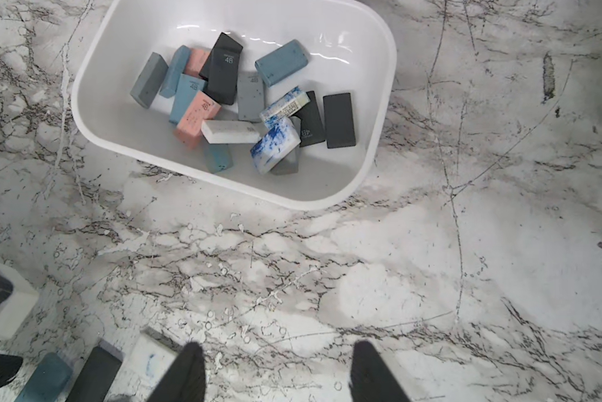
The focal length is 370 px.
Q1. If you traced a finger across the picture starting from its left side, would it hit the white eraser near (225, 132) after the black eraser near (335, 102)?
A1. no

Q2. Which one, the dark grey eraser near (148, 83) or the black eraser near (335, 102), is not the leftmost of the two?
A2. the black eraser

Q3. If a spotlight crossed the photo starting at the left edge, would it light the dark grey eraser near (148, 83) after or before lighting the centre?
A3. before

